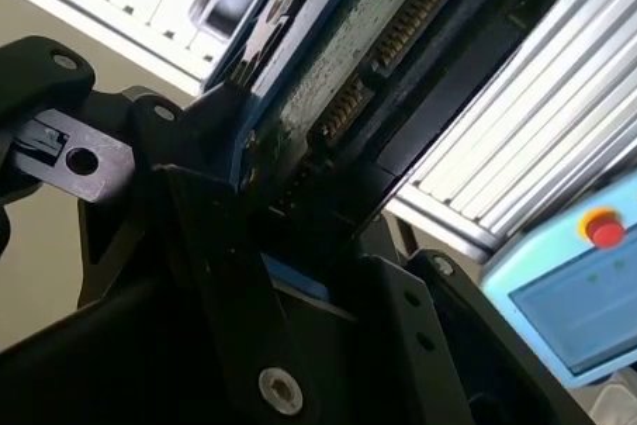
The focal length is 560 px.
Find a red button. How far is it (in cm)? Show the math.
Pixel: (606, 232)
Edges: (589, 239), (621, 224)
Size in the image = √((621 - 589)² + (239 - 224)²) = 35 px
True size ≈ 3.0 cm
Distance = focal length × true size / size in the image = 560 × 3.0 / 35 = 48.0 cm
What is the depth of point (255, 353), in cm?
7.0
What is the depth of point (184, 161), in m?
0.108
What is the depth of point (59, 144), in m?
0.106
